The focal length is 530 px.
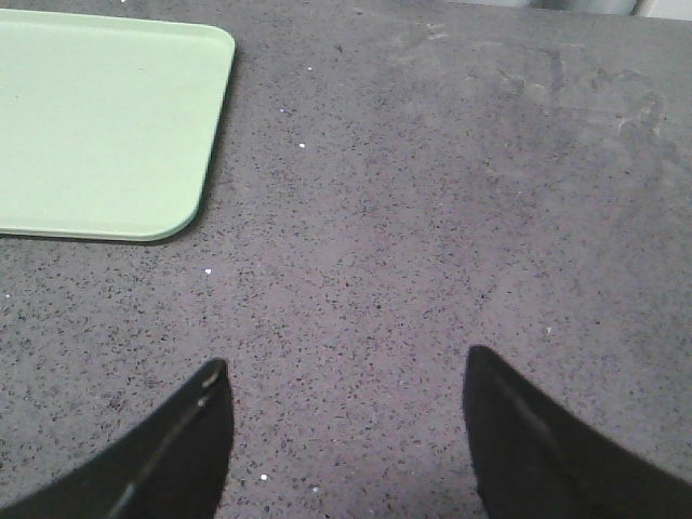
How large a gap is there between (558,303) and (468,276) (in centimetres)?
6.2

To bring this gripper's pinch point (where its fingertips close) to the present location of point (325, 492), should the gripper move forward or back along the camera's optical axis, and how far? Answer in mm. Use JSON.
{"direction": "forward", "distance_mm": 165}

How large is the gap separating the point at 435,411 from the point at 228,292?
151 mm

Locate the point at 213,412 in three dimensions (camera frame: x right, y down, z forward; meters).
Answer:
(-0.023, 0.029, 0.095)

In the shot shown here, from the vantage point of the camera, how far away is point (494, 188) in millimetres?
432

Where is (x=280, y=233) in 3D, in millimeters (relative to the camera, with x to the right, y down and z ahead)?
(-45, -10, 386)

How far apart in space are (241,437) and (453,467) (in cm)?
11.8

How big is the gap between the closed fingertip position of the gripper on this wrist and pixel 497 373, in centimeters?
3.2

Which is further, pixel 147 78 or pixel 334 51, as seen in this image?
pixel 334 51

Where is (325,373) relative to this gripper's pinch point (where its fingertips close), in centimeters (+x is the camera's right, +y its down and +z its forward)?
(-1.3, 4.4, 20.5)

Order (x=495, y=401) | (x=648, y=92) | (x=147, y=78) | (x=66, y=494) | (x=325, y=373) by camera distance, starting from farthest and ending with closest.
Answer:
(x=648, y=92), (x=147, y=78), (x=325, y=373), (x=495, y=401), (x=66, y=494)

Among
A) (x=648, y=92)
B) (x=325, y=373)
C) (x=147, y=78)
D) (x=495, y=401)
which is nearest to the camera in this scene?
(x=495, y=401)

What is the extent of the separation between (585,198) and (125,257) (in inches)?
13.90

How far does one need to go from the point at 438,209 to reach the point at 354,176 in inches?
2.84

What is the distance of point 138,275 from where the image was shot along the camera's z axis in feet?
1.164

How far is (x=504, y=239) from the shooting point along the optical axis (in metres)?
0.399

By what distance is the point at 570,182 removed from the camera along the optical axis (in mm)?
444

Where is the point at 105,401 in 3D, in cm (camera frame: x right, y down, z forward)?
(-13.3, 8.7, 30.2)

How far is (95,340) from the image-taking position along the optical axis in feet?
1.064

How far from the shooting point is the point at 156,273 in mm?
357

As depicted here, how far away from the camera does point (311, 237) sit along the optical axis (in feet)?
1.265

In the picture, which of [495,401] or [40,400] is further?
[40,400]

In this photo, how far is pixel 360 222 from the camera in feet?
1.308

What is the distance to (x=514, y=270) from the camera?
0.381 m

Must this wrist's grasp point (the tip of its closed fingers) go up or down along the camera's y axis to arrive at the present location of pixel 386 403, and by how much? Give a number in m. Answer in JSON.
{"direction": "down", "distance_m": 0.060}

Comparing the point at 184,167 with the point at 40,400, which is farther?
the point at 184,167

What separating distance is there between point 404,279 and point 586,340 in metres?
0.124
